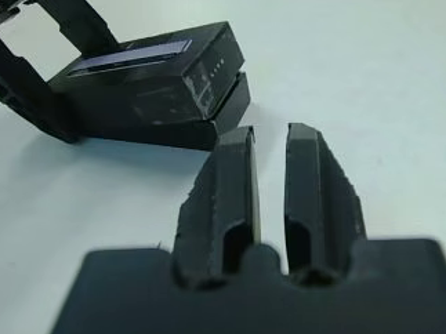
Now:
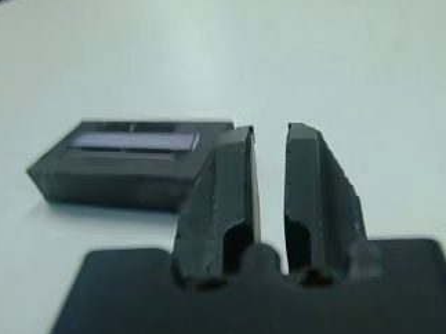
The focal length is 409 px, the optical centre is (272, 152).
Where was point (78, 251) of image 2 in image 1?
[77, 186]
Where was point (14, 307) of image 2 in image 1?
[16, 237]
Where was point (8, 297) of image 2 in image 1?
[10, 227]
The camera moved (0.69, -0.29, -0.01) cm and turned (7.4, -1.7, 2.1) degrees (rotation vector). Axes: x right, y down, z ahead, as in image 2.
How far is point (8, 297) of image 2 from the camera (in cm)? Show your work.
Match in image 1: (10, 227)
Lens distortion: small
With the camera's turn undone = (10, 227) rotated by (-7.4, 1.7, -2.1) degrees = (22, 291)
Disparity in x = 22 - 8 = 14 px
Pixels from centre = 22 - 272 = -250 px
Depth = (focal length × move right - pixels from centre × move ahead) / disparity = (409 × 0.69 - (-250) × (-0.01)) / 14 = (282.21 - 2.5) / 14 = 279.71 / 14 = 20.0 cm
